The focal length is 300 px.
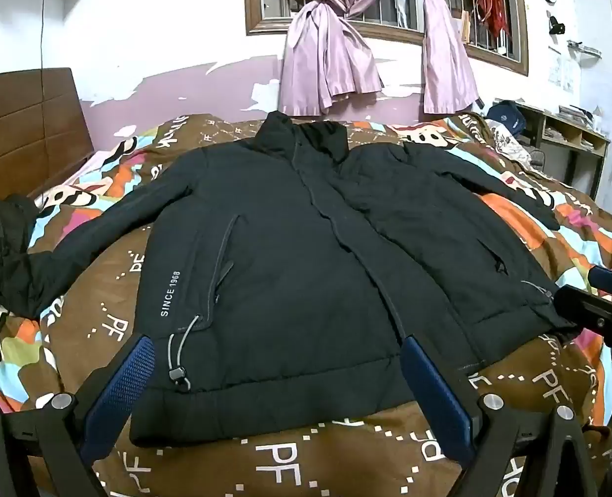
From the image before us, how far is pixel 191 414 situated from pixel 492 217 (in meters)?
0.443

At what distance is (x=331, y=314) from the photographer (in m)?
0.202

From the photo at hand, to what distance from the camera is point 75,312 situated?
0.737 feet

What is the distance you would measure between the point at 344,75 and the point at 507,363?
1.311 metres

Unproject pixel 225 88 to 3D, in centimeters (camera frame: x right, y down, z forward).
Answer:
(-35.2, -73.2, 120.7)

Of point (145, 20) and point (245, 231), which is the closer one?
point (245, 231)

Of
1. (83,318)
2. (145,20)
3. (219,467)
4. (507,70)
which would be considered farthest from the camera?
(507,70)

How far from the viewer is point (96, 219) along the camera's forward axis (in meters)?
0.368

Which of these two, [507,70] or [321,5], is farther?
[507,70]

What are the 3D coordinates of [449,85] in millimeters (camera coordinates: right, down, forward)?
(744, -816, 1258)

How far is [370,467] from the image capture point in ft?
0.421

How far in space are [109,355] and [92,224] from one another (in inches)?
10.10

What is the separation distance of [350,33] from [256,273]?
4.481 feet

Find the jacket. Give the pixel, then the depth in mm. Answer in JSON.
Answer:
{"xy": [298, 264], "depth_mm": 245}

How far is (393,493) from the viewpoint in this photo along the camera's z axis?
0.113 metres

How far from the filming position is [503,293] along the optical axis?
0.229 meters

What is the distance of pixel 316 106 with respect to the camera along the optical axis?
1221 mm

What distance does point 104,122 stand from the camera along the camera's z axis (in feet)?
3.784
